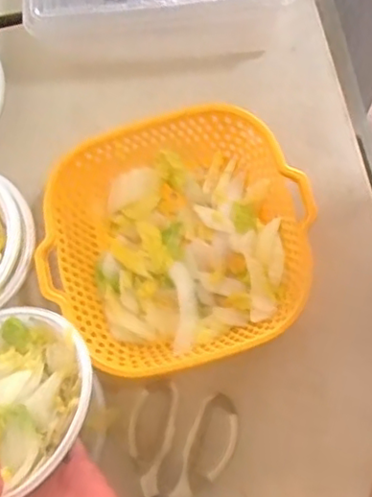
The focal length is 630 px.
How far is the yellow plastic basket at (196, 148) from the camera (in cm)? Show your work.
Edge pixels: (34, 259), (313, 259)
Real span ~ 25.7 cm
Apparent span = 313 - 34 = 279 px
Distance from the camera = focal length * real span / apparent span = 630 * 25.7 / 279 = 58.0 cm
